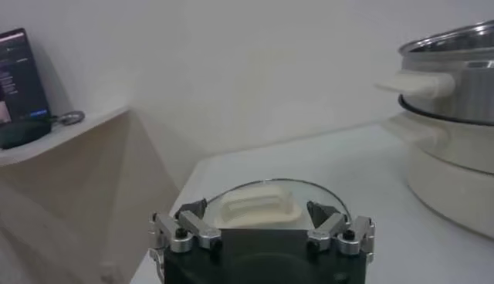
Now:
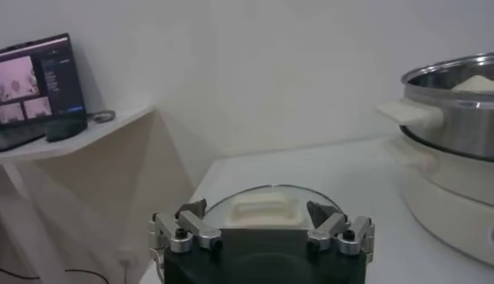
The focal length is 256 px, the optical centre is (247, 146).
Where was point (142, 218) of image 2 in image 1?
[123, 228]
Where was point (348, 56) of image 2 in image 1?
[332, 41]
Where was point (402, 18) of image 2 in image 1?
out of view
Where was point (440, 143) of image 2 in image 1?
[450, 114]
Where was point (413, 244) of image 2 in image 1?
[423, 228]
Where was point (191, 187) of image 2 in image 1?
[175, 190]
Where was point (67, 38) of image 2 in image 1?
[23, 33]
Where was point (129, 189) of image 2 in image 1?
[107, 198]
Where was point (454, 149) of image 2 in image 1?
[467, 118]
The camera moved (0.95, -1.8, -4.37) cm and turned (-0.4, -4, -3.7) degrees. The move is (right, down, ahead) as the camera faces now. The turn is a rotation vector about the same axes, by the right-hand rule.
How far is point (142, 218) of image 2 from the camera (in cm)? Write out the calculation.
Same point in image 1: (123, 228)
Lens distortion: small
Corrected for the turn = (123, 228) rotated by (0.4, 4, 3.7) degrees = (140, 216)
Parallax in x = 140 - 142 = -2 px, too small to triangulate
Depth by eye ~ 95.2 cm
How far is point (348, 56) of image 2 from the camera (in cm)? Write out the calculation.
Same point in image 1: (332, 41)
Lens distortion: small
Corrected for the turn = (332, 41) rotated by (0.4, 4, 3.7) degrees = (360, 42)
Parallax in y = 42 - 56 = -14 px
Pixels from centre = 42 - 146 = -104 px
Depth = (focal length * move down - pixels from centre * move ahead) / parallax = (256 * (-1.8) - (-104) * (-4.37)) / (-14) = (-460.8 - 454.48) / (-14) = -915.28 / (-14) = 65.4 cm
